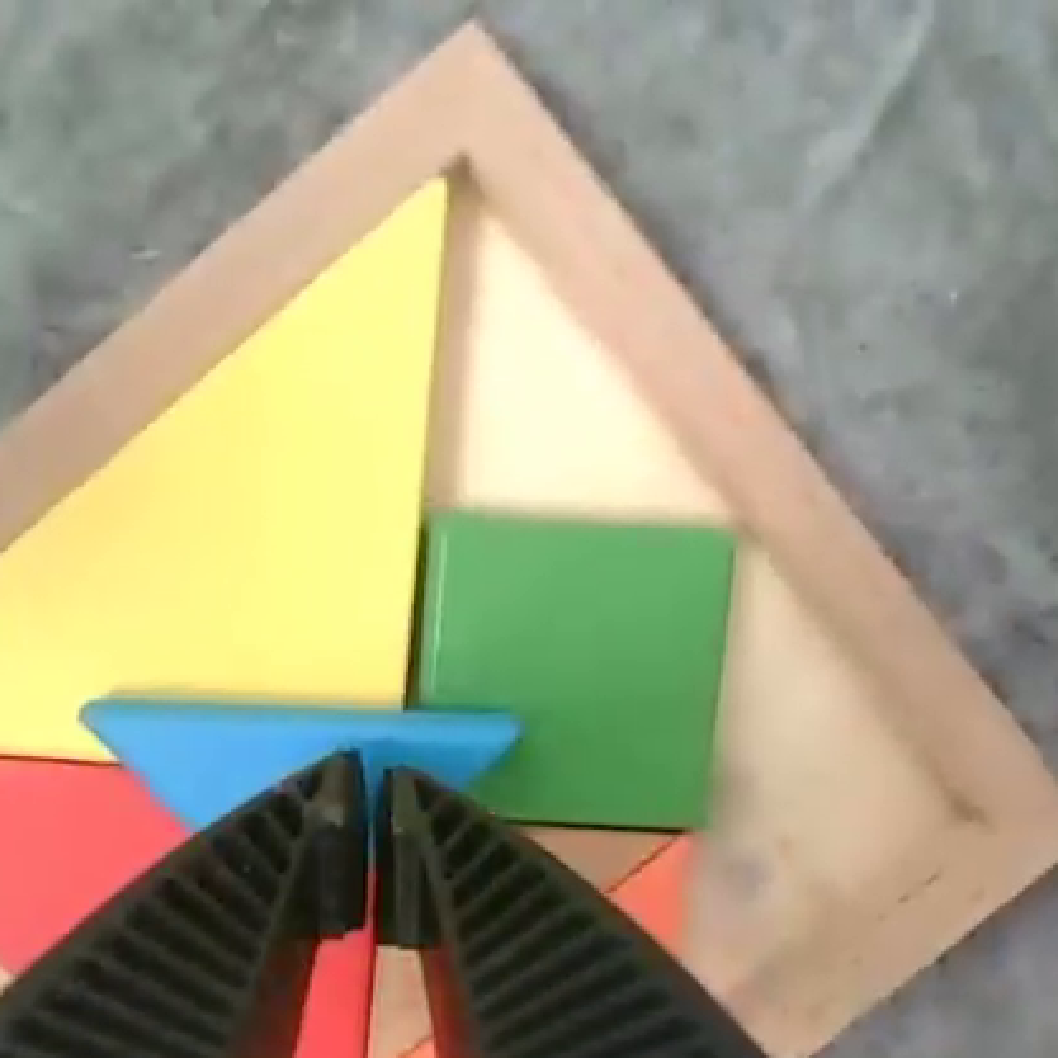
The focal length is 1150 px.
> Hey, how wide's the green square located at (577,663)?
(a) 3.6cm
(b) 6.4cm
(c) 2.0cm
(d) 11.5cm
a
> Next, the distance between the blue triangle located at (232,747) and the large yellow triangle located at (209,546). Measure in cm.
2.4cm
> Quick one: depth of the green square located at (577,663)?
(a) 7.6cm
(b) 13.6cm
b
